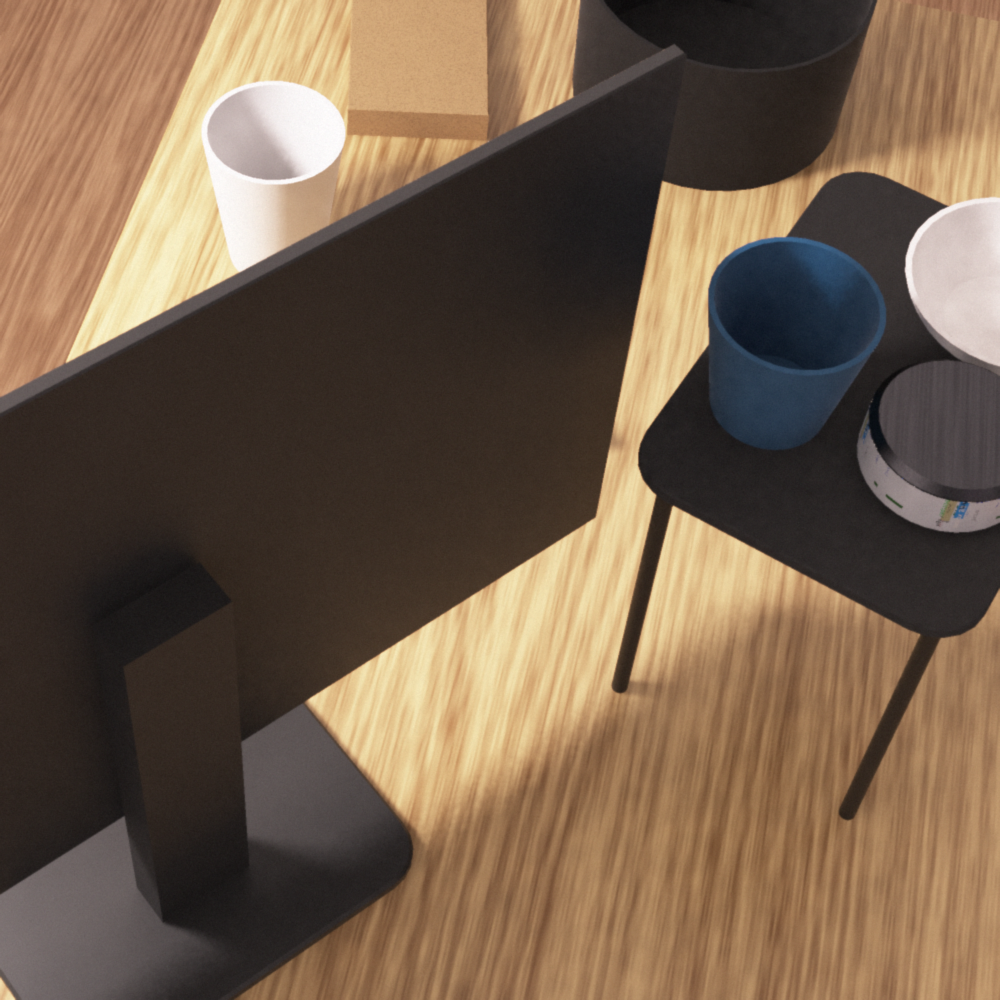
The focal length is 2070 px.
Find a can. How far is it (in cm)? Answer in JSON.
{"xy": [935, 445], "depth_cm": 98.2}
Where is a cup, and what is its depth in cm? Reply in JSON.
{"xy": [274, 150], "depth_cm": 134.8}
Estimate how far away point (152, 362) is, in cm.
77.7
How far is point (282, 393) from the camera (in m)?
0.852
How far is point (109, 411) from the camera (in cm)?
78.1
